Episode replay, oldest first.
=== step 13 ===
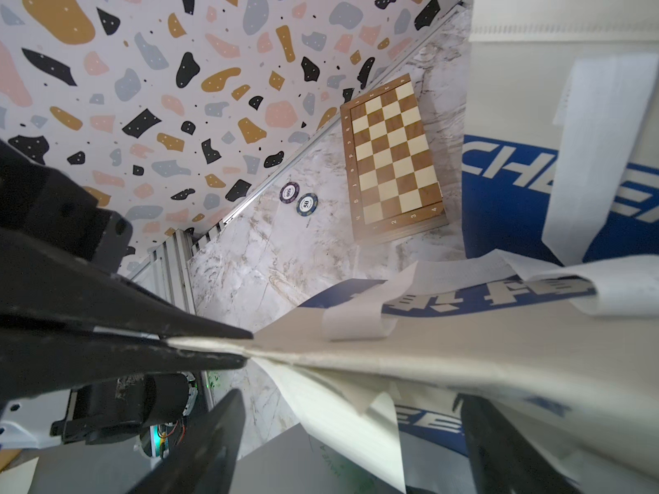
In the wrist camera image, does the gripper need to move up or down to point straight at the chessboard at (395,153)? up
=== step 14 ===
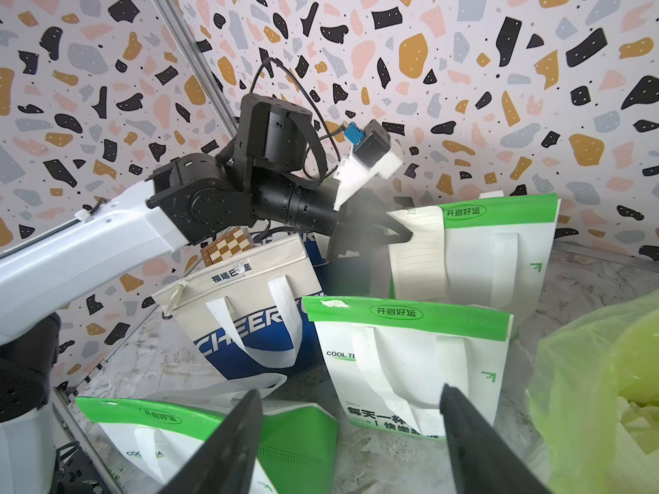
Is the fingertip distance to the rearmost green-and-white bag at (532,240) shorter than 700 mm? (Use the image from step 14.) Yes
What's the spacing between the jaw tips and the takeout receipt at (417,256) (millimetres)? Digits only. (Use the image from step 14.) 298
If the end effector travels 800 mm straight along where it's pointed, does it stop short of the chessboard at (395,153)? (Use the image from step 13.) No
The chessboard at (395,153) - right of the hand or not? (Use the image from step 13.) Yes
